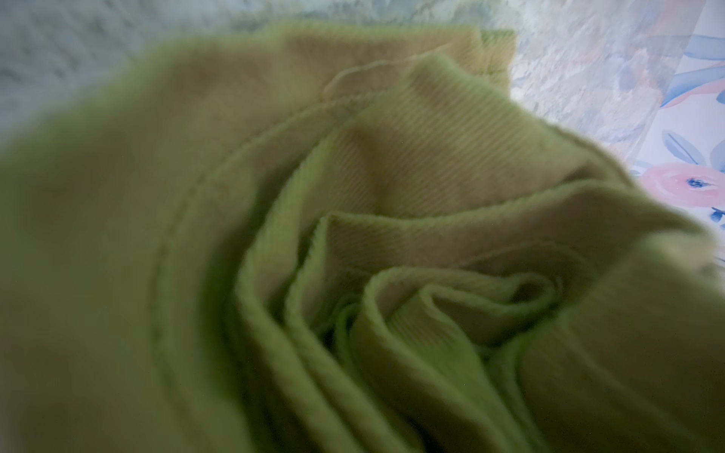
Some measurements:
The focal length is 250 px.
Is pixel (334, 74) nearer to the point the photo was taken from than pixel (500, 42)?
=> Yes.
how far pixel (500, 42) from pixel (328, 409)
Reply in plain English.
=> 12.9 cm
Estimate how far from the lens pixel (328, 409) is. Reply in plain English.
=> It's about 5.5 cm away.
distance camera pixel (494, 22)
Reply in plain English.
=> Estimated at 9.4 cm.
Not the pixel distance, the real one: how far is pixel (416, 30) from pixel (489, 26)? Reply in plain English.
=> It's about 3.9 cm.
